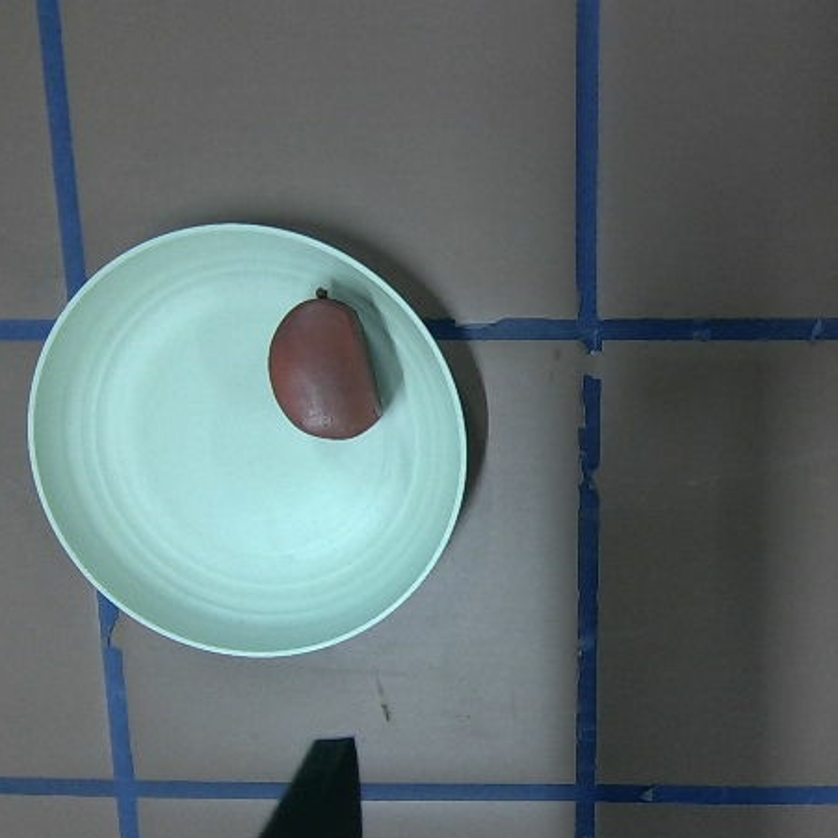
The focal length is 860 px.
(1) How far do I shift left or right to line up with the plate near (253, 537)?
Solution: Left by 16.0 cm
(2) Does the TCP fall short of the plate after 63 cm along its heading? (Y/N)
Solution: N
